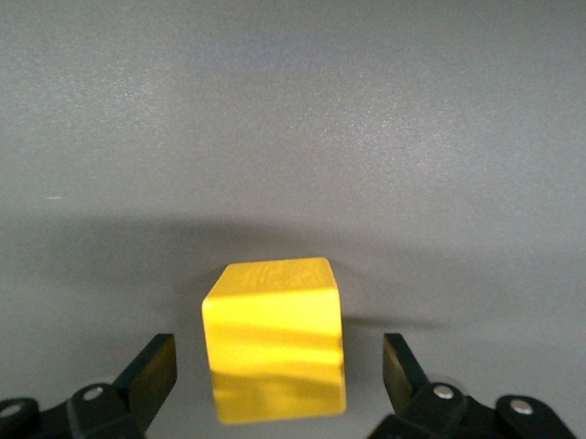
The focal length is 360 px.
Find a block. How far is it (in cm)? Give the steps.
Pixel: (275, 339)
Endpoints: (206, 347), (342, 333)
Size in the image = √((342 - 206)² + (347 - 333)²) = 137 px
Physical size ≈ 4.4 cm
Depth = focal length · physical size / size in the image = 360 · 4.4 / 137 = 11.6 cm
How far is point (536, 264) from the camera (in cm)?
17.4
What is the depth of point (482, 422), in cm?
9.8
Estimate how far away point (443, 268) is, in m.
0.173
